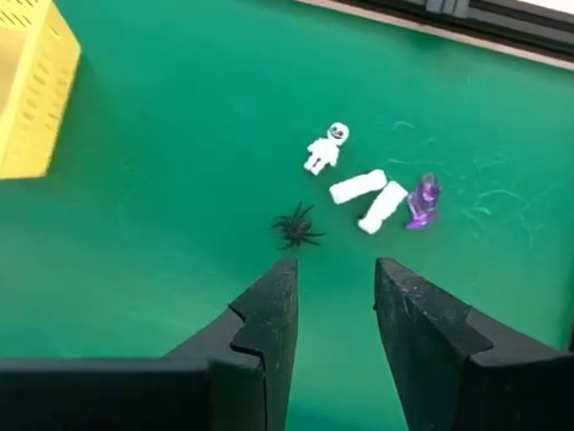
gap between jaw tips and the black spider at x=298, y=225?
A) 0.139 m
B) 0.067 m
A
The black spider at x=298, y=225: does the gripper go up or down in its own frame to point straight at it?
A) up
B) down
B
